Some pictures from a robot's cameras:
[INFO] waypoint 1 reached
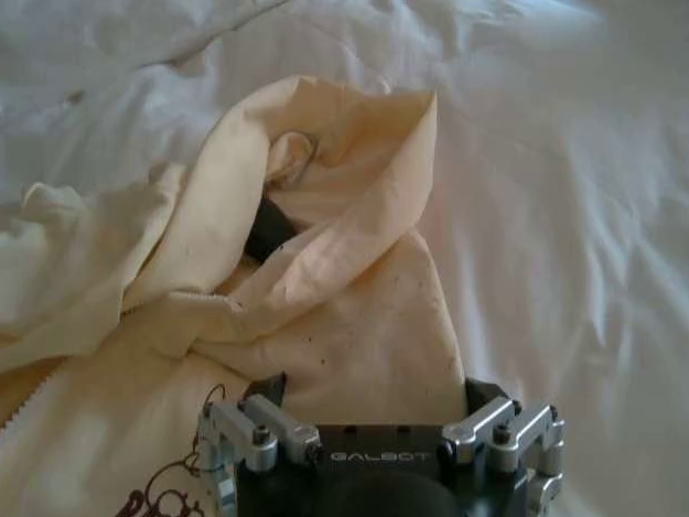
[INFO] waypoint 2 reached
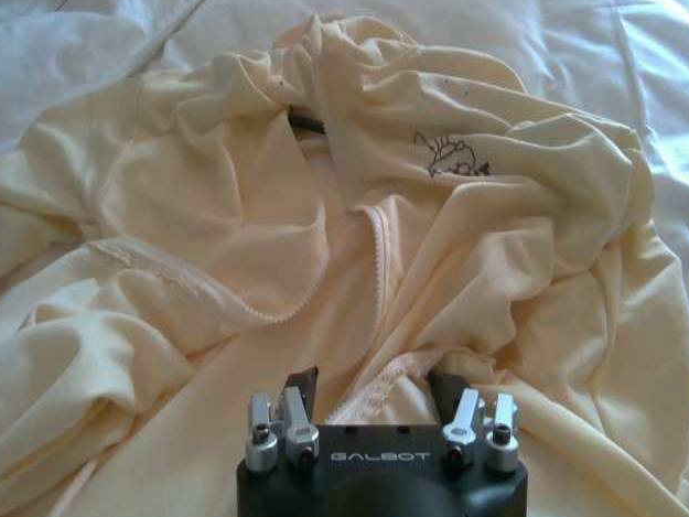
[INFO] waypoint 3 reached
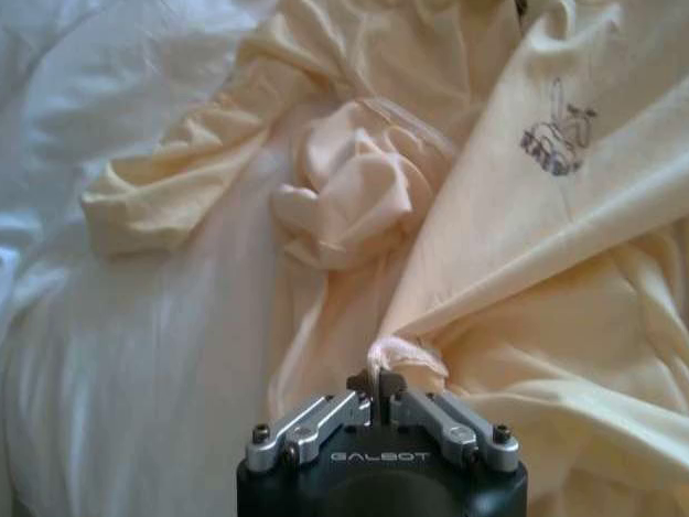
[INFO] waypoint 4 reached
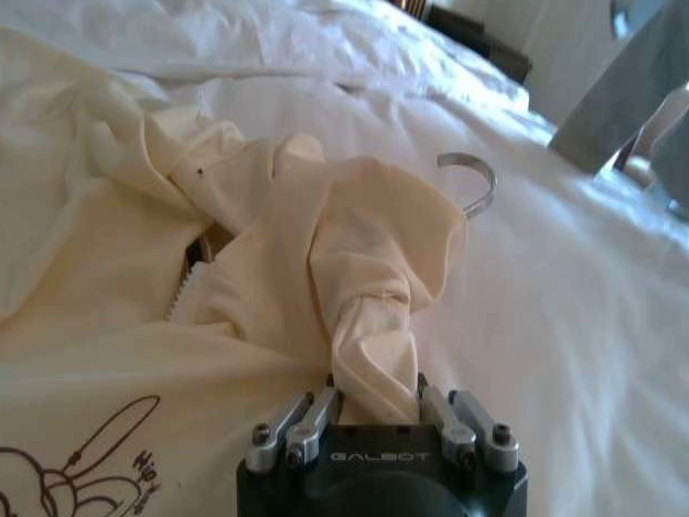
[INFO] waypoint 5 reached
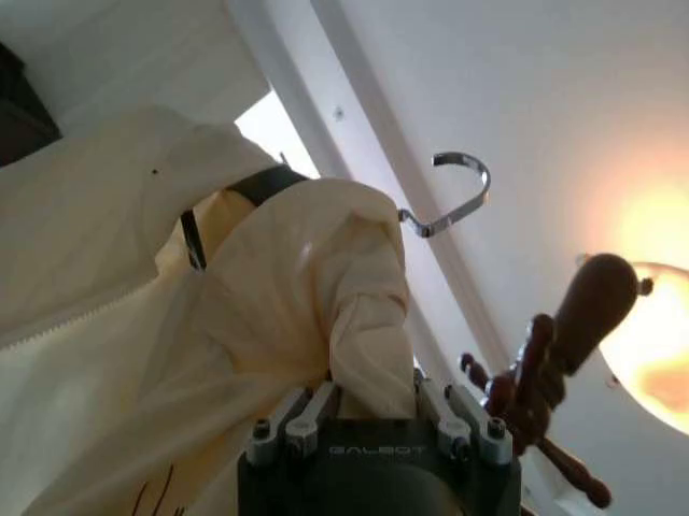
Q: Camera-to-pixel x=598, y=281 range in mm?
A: 568 mm
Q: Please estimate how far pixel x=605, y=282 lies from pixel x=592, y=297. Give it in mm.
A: 28 mm
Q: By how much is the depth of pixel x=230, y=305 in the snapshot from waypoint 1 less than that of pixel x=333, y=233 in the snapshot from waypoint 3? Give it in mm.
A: 64 mm
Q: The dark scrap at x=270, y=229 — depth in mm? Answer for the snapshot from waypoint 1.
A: 296 mm
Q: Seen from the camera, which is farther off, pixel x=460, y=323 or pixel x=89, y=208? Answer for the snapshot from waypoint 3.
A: pixel x=89, y=208
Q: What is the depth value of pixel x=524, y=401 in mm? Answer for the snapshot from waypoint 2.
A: 200 mm
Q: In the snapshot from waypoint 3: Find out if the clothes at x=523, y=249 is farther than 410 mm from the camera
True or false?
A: false
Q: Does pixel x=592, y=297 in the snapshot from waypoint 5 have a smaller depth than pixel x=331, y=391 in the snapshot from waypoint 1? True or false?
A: false
